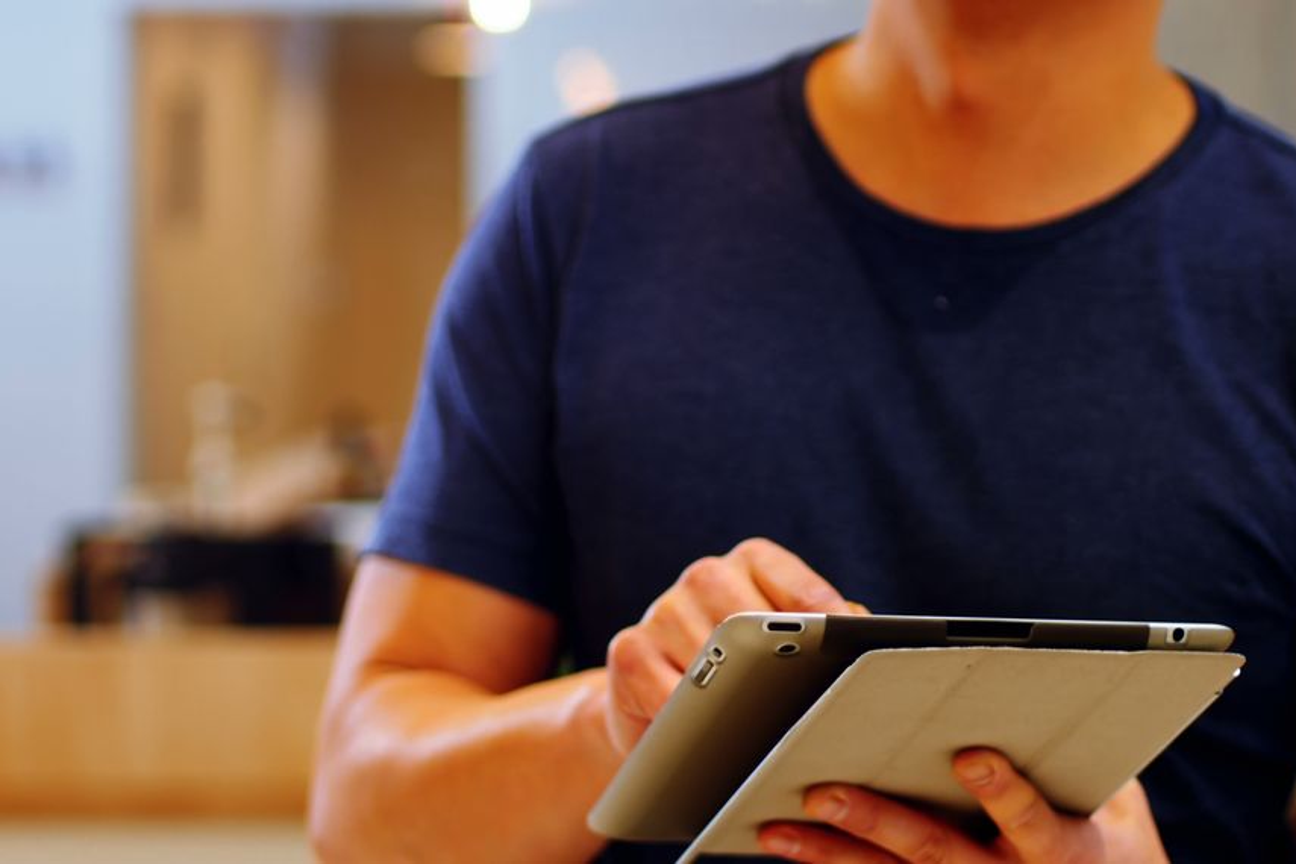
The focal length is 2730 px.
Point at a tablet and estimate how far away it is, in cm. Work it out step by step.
Pixel: (784, 685)
Opposite edges: (593, 808), (1231, 632)
Span in pixels = sqrt((1231 - 593)^2 + (808 - 632)^2) = 662 px
True span: about 24.0 cm
Depth = focal length * true span / span in pixels = 2730 * 24.0 / 662 = 99.0 cm
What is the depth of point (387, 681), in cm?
118.8
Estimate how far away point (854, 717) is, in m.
0.961
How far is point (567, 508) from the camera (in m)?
1.203
